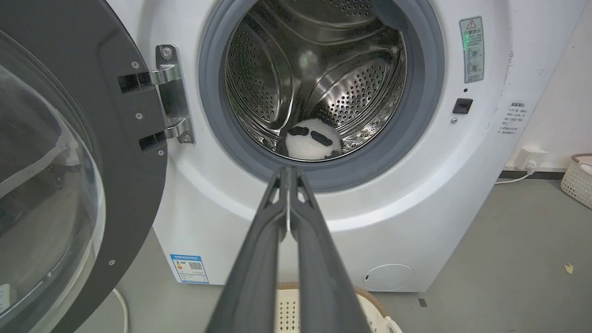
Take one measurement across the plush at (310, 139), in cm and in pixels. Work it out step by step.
Physical span ≈ 14.3 cm
Opposite edges: (281, 139), (341, 139)
Span in pixels = 341 - 281 = 60 px
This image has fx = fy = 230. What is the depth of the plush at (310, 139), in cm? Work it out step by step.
Depth = focal length * physical span / span in pixels = 230 * 14.3 / 60 = 54.8 cm
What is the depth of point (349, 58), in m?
0.635
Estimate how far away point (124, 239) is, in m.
0.295
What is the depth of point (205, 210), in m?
0.415
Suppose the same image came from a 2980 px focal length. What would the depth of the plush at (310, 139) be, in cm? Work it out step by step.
Depth = focal length * physical span / span in pixels = 2980 * 14.3 / 60 = 710.2 cm
